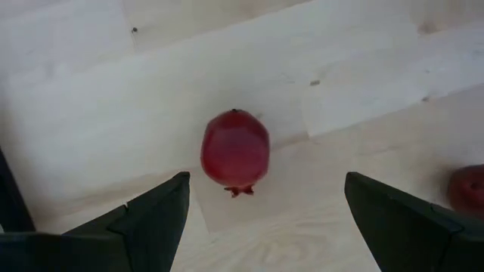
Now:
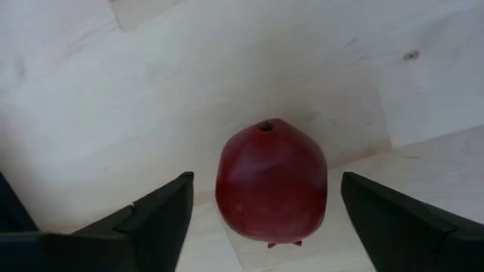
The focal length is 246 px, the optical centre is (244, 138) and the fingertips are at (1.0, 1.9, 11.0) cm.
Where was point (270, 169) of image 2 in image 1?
[237, 135]
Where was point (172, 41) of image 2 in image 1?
[169, 63]
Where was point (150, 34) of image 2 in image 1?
[155, 57]
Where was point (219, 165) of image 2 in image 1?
[205, 134]
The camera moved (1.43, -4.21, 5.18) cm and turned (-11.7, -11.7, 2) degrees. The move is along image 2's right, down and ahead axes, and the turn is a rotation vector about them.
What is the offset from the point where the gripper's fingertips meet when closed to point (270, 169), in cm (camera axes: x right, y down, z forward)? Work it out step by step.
In image 1: (237, 135)
Lens distortion: small
Without the rotation = (237, 135) rotated by (11.7, 11.7, -2) degrees = (287, 83)
Parallax in y = 83 - 169 = -86 px
Pixels from centre = 83 - 138 = -55 px
Depth = (focal length · move down - pixels from centre · move ahead) / parallax = (246 · (-4.21) - (-55) · 5.18) / (-86) = (-1035.66 - (-284.9)) / (-86) = -750.76 / (-86) = 8.7 cm
Right of the camera = (x - centre x) · depth / focal length = (270 - 244) · 8.7 / 246 = 0.9 cm
Down from the camera = (y - centre y) · depth / focal length = (169 - 138) · 8.7 / 246 = 1.1 cm
Offset = (right, down, depth) - fingertips = (0.9, 1.1, 8.7) - (1.0, 1.9, 11.0) = (-0.1, -0.8, -2.3) cm
Between the fingers? maybe
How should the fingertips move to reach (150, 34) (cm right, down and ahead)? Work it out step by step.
In image 1: (155, 57)
Lens distortion: small
Without the rotation = (155, 57) rotated by (11.7, 11.7, -2) degrees = (200, 5)
Parallax in x = 200 - 150 = 50 px
Pixels from centre = 200 - 244 = -44 px
Depth = (focal length · move right - pixels from centre · move ahead) / parallax = (246 · 1.43 - (-44) · 5.18) / 50 = (351.78 - (-227.92)) / 50 = 579.7 / 50 = 11.6 cm
Right of the camera = (x - centre x) · depth / focal length = (150 - 244) · 11.6 / 246 = -4.4 cm
Down from the camera = (y - centre y) · depth / focal length = (34 - 138) · 11.6 / 246 = -4.9 cm
Offset = (right, down, depth) - fingertips = (-4.4, -4.9, 11.6) - (1.0, 1.9, 11.0) = (-5.4, -6.8, 0.6) cm
Between the fingers? no
